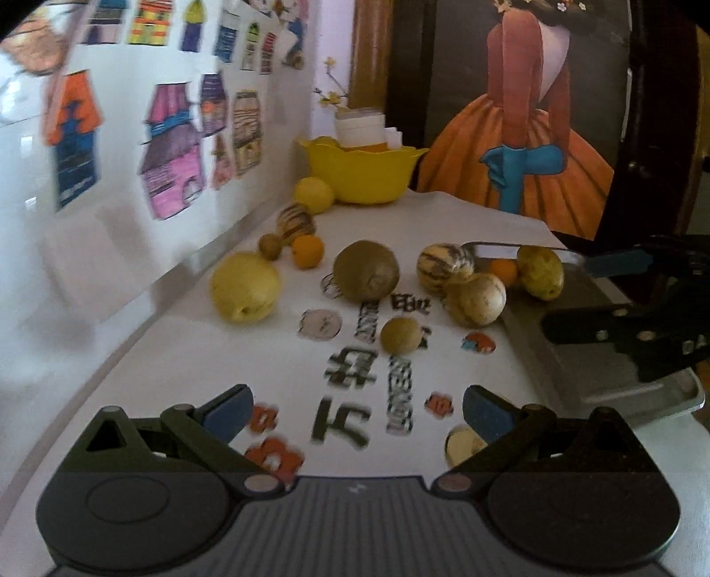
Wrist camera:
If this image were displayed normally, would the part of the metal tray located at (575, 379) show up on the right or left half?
right
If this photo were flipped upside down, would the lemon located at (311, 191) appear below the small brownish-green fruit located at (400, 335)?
yes
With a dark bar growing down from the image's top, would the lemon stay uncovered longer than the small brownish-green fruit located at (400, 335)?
no
